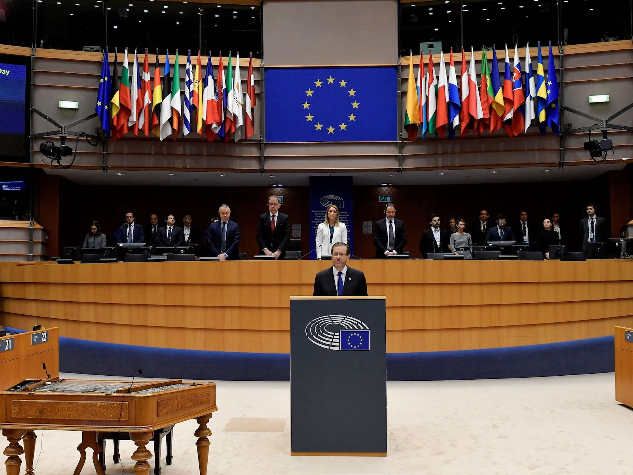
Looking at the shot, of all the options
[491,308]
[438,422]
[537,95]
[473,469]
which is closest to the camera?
[473,469]

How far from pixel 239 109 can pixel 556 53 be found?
19.5ft

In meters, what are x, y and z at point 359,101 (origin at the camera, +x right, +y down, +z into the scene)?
(0.80, -2.56, 10.89)

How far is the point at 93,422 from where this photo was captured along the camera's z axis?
2.92 meters

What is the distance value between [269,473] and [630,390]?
359cm

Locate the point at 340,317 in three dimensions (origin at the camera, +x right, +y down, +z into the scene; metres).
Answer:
(0.17, 0.55, 3.97)

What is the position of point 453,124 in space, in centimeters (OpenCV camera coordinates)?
(250, -206, 1050)

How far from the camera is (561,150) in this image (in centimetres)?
1057

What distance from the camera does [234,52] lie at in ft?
37.4

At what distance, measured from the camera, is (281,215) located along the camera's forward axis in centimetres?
733

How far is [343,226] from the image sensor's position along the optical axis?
661 cm

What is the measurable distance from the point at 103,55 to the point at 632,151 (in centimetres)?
984

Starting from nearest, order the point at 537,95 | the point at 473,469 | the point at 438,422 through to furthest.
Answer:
the point at 473,469, the point at 438,422, the point at 537,95

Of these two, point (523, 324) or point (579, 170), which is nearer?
point (523, 324)

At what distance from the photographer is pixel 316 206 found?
11734 millimetres

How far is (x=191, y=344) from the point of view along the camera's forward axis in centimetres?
649

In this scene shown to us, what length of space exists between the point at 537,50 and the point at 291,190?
5.77m

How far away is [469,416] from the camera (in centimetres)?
499

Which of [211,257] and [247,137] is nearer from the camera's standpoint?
[211,257]

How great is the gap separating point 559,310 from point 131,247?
603cm

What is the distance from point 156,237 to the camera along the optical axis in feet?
35.4

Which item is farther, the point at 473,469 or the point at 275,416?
the point at 275,416

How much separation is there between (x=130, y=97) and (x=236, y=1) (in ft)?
9.47
